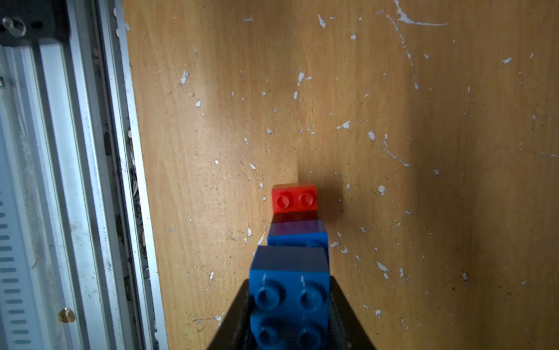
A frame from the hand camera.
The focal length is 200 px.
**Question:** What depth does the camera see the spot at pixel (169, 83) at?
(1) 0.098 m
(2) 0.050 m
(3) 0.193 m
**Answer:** (3)

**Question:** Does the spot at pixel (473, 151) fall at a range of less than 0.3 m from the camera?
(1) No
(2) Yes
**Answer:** (2)

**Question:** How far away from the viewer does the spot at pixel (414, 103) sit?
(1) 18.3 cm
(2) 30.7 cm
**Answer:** (1)

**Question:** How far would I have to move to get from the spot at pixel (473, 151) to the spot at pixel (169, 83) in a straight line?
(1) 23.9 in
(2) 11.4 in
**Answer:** (2)

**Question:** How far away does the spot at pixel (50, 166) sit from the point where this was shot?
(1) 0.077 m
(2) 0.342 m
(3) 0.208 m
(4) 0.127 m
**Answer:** (3)

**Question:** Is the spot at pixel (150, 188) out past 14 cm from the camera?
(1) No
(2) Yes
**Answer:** (2)

